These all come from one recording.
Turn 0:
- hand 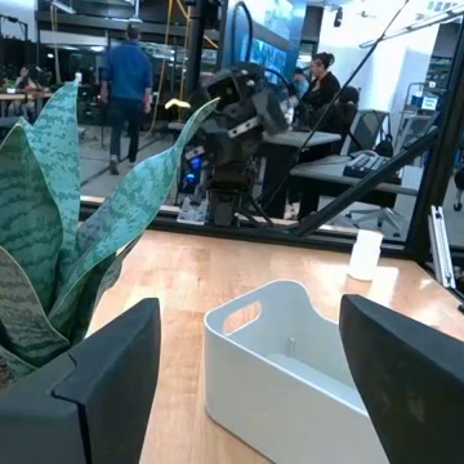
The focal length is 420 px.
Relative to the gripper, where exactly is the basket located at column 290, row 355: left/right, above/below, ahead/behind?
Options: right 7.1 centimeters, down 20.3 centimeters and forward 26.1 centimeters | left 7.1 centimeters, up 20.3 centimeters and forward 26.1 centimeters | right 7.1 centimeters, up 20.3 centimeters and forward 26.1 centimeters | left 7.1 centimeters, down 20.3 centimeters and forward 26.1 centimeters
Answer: right 7.1 centimeters, down 20.3 centimeters and forward 26.1 centimeters
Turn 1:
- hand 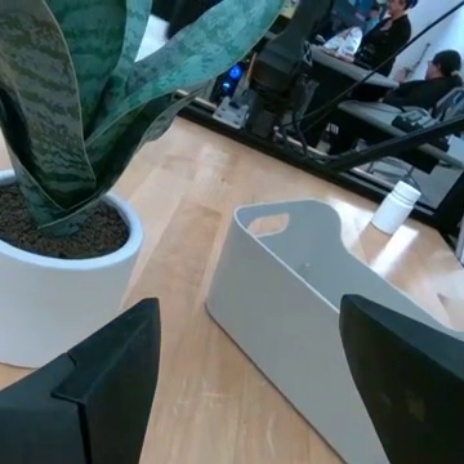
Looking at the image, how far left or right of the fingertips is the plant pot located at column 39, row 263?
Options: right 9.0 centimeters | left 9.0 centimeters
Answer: left 9.0 centimeters
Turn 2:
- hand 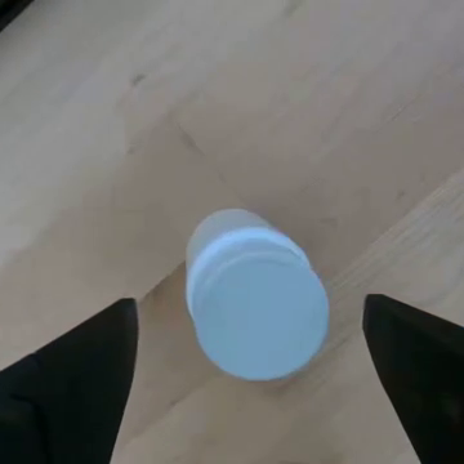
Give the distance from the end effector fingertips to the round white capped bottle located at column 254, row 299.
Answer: 0.4 centimeters
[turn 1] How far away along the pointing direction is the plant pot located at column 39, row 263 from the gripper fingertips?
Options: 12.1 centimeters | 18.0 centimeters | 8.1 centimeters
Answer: 8.1 centimeters
